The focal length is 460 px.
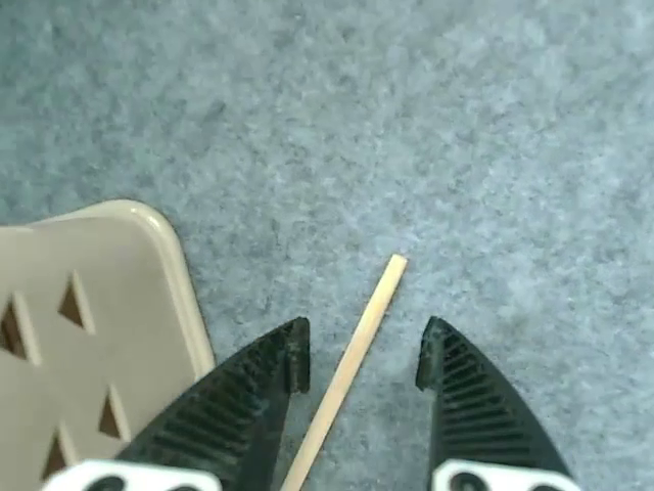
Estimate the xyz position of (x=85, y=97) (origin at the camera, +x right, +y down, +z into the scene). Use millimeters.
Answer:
(-79, -46, 143)

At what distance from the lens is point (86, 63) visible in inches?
5.58

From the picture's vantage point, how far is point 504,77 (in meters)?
0.124

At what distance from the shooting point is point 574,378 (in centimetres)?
13.3

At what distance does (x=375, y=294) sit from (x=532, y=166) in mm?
56

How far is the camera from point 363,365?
0.467ft

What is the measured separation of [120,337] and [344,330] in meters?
0.062

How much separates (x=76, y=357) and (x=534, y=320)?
0.382 feet

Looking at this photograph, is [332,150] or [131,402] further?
[332,150]

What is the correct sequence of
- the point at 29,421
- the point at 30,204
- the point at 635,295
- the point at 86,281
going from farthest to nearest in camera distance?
1. the point at 30,204
2. the point at 635,295
3. the point at 86,281
4. the point at 29,421

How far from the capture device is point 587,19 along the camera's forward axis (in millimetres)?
119

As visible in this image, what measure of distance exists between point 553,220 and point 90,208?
0.453 ft

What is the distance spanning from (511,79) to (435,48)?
0.022m

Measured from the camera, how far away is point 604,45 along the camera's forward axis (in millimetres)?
119

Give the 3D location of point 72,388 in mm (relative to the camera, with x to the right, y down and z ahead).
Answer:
(-54, 29, 94)

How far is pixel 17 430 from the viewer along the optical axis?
0.080 m

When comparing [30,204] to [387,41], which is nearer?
[387,41]

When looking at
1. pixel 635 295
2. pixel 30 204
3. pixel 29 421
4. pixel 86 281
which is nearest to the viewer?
pixel 29 421

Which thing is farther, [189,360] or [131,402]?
[189,360]

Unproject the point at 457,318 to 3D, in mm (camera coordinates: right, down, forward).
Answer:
(35, 21, 136)

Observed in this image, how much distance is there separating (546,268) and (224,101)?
104mm

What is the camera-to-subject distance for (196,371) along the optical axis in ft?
0.471

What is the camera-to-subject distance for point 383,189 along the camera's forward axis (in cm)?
13.3
